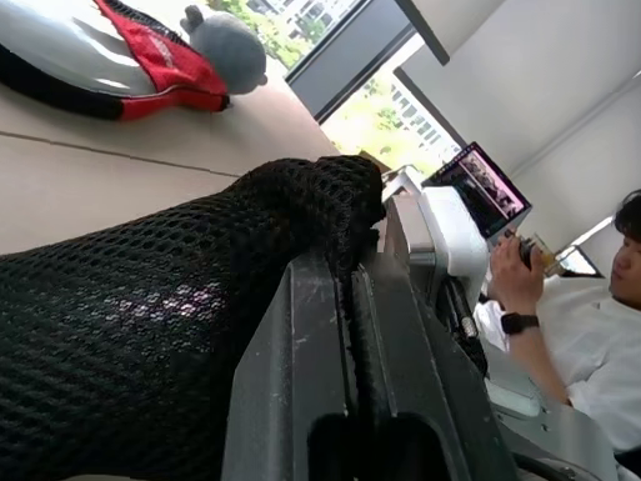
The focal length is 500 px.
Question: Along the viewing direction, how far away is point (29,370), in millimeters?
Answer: 103 millimeters.

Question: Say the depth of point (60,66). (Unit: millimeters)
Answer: 265 millimeters.

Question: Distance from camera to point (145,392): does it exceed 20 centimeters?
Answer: Nope.

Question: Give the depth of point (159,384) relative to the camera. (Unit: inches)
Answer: 3.8 inches.

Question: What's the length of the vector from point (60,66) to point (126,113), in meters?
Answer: 0.050 meters.

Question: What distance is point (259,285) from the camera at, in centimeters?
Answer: 10.4 centimeters.

